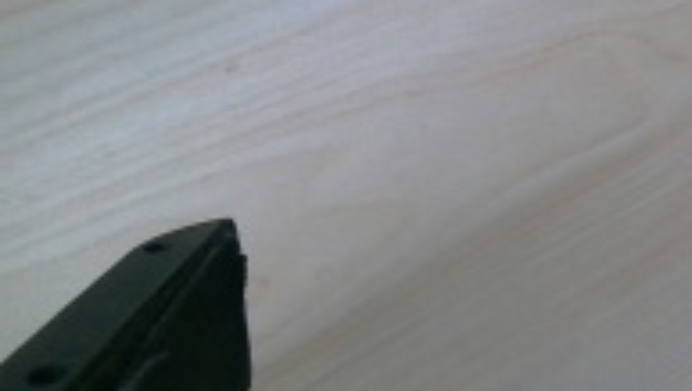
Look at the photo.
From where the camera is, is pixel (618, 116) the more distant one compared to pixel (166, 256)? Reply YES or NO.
YES
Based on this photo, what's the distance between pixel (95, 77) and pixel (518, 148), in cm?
I get 10.5 centimeters.
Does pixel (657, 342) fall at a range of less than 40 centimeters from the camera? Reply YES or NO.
YES
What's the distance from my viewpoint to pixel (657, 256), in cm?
Its depth is about 20.8 centimeters.
